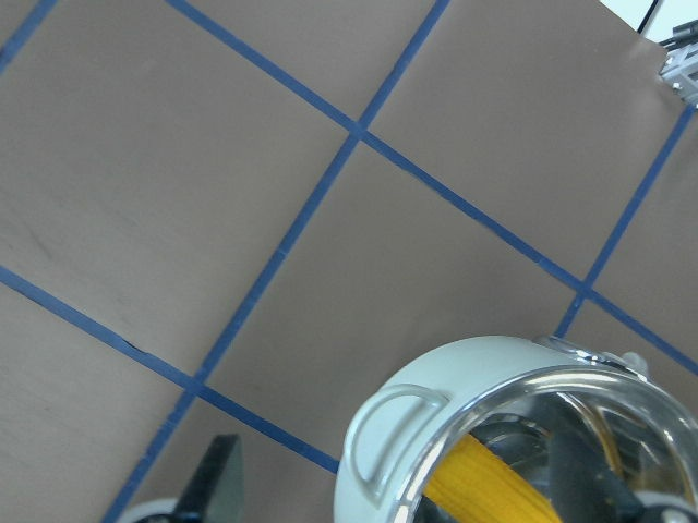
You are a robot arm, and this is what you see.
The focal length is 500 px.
For alignment with the corn at (473, 485), the direction of travel is right.
The remaining forward travel before the fingers are even with the pot at (509, 391) is five inches.
With the gripper as reference, the pot at (509, 391) sits to the right.
